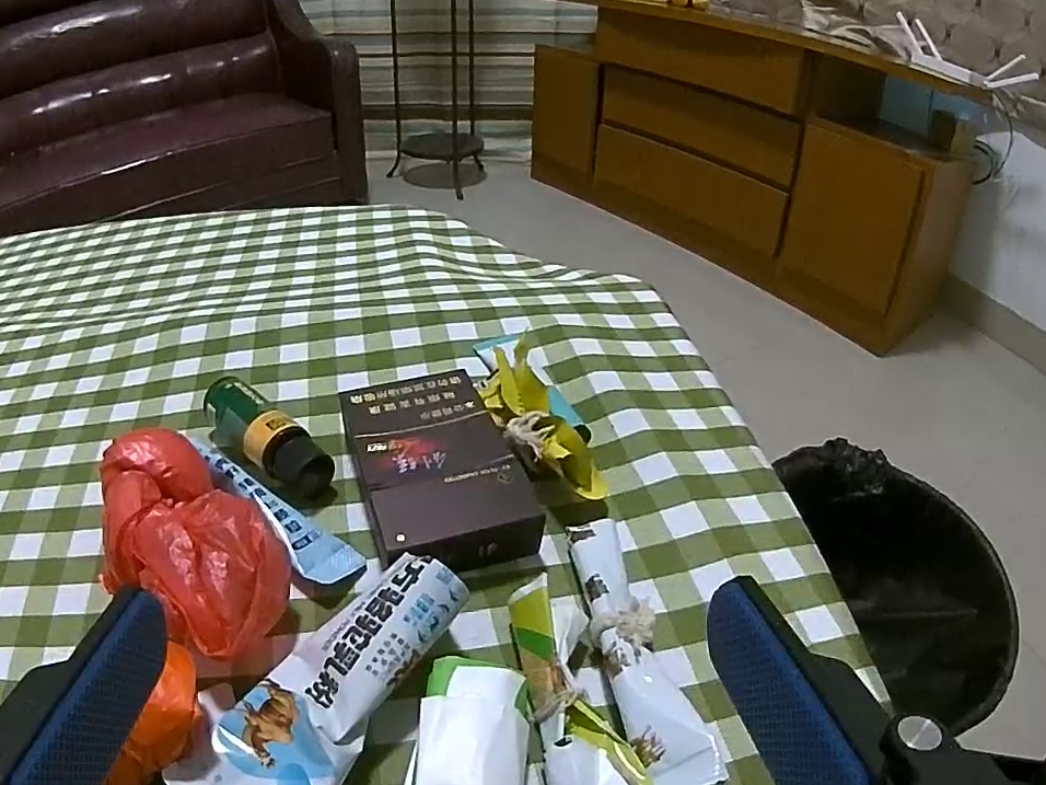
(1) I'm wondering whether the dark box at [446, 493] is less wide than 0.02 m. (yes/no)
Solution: no
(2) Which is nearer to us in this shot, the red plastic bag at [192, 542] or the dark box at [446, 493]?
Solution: red plastic bag
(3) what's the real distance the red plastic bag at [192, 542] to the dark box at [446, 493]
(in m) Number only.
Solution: 0.085
